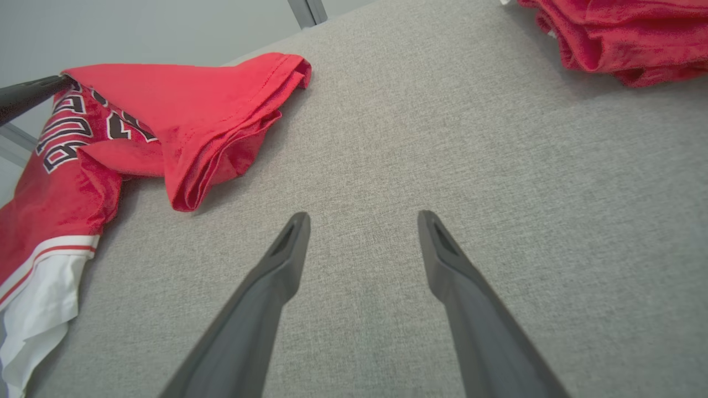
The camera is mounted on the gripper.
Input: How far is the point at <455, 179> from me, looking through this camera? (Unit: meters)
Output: The point at <455, 179> sits about 0.169 m away.
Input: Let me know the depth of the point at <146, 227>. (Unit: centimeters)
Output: 23.1 cm from the camera.
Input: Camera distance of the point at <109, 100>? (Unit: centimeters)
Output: Depth: 24.9 cm.
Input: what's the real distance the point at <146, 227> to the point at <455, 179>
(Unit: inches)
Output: Just about 10.0 in.
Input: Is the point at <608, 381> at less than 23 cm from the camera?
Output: Yes
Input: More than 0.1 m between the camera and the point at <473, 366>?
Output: No
